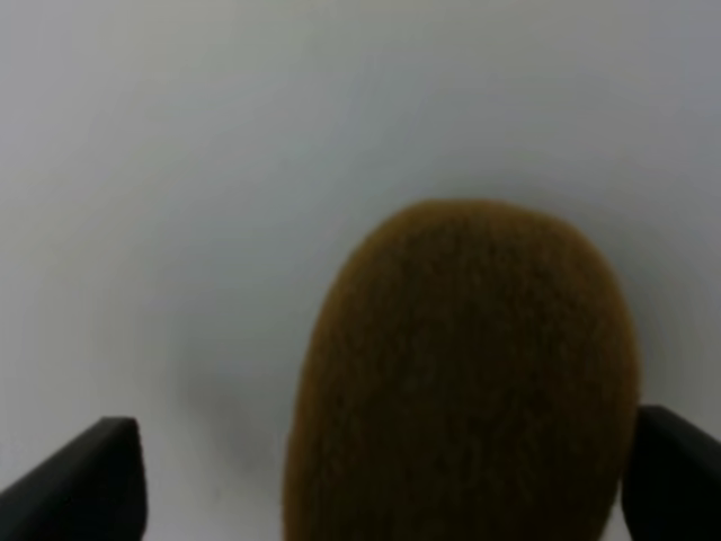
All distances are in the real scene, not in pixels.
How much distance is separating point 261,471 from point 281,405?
0.017 meters

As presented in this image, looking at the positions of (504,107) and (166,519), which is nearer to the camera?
(504,107)

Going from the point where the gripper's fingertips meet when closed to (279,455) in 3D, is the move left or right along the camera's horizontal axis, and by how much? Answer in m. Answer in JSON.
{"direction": "left", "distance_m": 0.022}

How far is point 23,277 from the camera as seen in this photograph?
0.142 metres

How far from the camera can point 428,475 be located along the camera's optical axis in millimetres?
113

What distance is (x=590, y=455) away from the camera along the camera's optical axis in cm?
11.3

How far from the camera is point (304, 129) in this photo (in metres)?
0.136

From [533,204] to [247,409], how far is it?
0.077 metres

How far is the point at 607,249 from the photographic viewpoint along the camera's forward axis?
0.476 feet

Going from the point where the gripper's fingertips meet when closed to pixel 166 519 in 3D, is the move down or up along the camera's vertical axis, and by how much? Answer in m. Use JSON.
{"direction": "down", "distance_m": 0.026}

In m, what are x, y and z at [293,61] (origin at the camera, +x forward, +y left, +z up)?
(0.132, 0.012, 0.041)

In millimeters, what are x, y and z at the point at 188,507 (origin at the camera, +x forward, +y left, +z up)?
(159, 39, -54)

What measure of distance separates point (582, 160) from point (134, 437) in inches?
4.00

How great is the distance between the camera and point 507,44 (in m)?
0.133

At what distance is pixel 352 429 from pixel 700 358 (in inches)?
3.41

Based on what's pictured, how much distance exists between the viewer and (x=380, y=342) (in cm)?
11.8

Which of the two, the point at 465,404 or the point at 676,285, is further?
the point at 676,285

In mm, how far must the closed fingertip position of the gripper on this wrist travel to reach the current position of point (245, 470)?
50

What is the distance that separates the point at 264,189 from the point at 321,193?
0.038 ft

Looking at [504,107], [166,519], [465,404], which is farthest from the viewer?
[166,519]

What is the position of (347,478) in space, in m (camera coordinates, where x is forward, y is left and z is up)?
(0.115, 0.002, -0.034)

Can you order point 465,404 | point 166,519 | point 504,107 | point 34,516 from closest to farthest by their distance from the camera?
point 34,516 → point 465,404 → point 504,107 → point 166,519

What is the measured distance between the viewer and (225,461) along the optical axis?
0.156m

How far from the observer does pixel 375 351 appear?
0.387ft

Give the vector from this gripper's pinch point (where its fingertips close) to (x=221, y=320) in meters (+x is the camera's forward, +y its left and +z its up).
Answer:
(0.026, 0.034, 0.021)

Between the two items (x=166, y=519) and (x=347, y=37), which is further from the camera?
(x=166, y=519)

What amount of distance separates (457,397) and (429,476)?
1.4 cm
